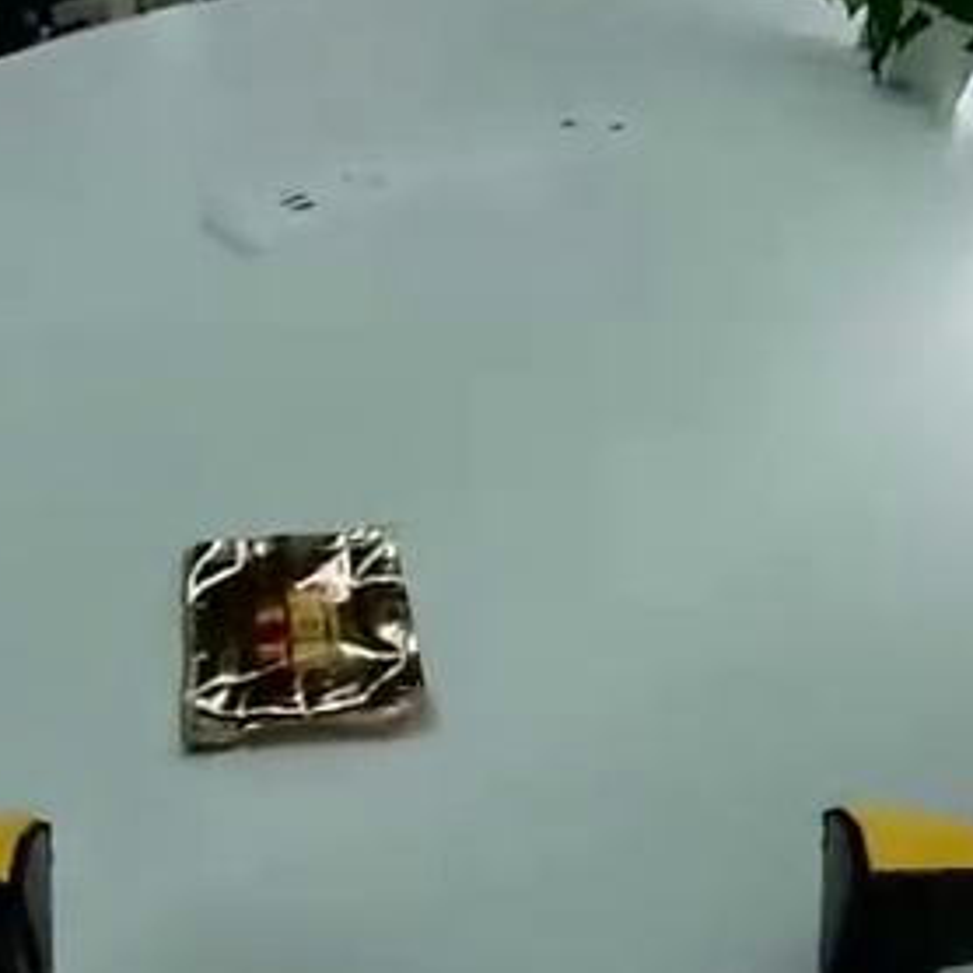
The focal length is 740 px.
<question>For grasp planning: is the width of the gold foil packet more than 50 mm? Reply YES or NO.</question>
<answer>YES.</answer>
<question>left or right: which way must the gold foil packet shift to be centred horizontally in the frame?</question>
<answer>Right.</answer>
